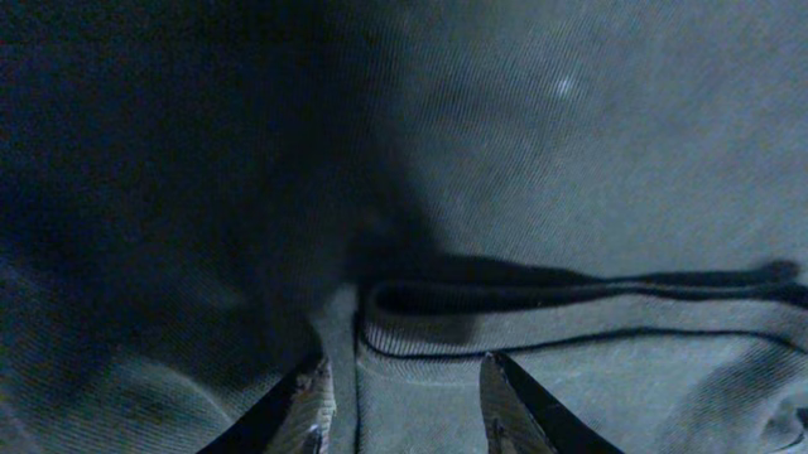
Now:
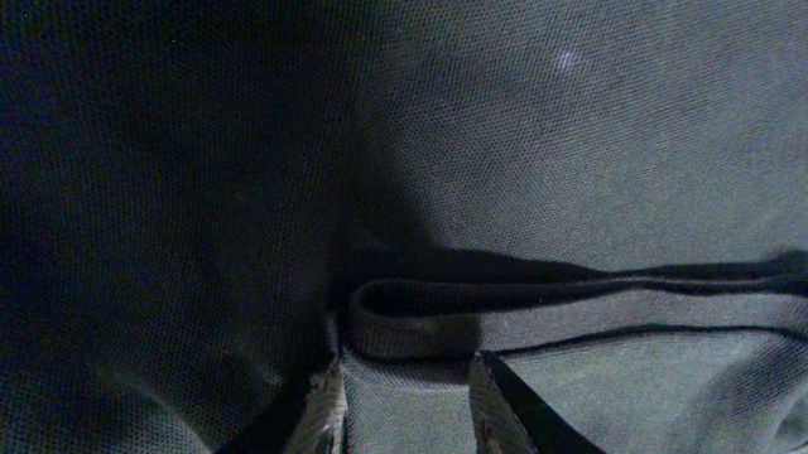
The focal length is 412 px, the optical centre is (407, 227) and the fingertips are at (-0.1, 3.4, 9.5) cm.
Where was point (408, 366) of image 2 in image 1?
[418, 361]
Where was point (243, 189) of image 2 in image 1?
[274, 200]
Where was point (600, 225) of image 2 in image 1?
[595, 235]
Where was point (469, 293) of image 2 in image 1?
[473, 295]
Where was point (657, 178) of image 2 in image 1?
[648, 193]
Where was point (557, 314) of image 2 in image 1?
[555, 316]
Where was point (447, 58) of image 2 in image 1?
[456, 85]
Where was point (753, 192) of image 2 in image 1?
[739, 206]
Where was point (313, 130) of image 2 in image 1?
[337, 149]
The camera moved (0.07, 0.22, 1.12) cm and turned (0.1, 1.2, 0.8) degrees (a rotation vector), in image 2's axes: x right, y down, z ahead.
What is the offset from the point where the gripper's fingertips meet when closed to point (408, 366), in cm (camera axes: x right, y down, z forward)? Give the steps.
Same point in image 1: (418, 361)
Lens distortion: small
Without the rotation = (418, 361) rotated by (-0.1, -1.2, -0.8) degrees = (411, 362)
Shift in y = 362 − 366 = -4 px, too small to triangulate
Depth by eye ≈ 10.0 cm
Right of the camera = (x − centre x) × depth ÷ focal length = (408 − 407) × 10.0 ÷ 412 = 0.0 cm
Down from the camera = (y − centre y) × depth ÷ focal length = (366 − 227) × 10.0 ÷ 412 = 3.4 cm
Offset = (right, down, depth) − fingertips = (0.0, 3.4, 10.0) − (-0.1, 3.4, 9.5) = (0.1, 0.0, 0.5) cm
Between the fingers? yes
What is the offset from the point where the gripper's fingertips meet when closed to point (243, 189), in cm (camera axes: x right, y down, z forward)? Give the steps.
Same point in image 1: (274, 200)
Lens distortion: small
Without the rotation = (274, 200) rotated by (-0.1, -1.2, -0.8) degrees = (264, 202)
Shift in x = 264 − 243 = 21 px
Pixels from centre = 264 − 407 = -143 px
Depth = (focal length × move right − pixels from centre × move ahead) ÷ shift = (412 × 0.07 − (-143) × 1.12) ÷ 21 = (28.84 − (-160.16)) ÷ 21 = 189 ÷ 21 = 9.0 cm
Right of the camera = (x − centre x) × depth ÷ focal length = (243 − 407) × 9.0 ÷ 412 = -3.6 cm
Down from the camera = (y − centre y) × depth ÷ focal length = (189 − 227) × 9.0 ÷ 412 = -0.8 cm
Offset = (right, down, depth) − fingertips = (-3.6, -0.8, 9.0) − (-0.1, 3.4, 9.5) = (-3.5, -4.2, -0.5) cm
Between the fingers? no
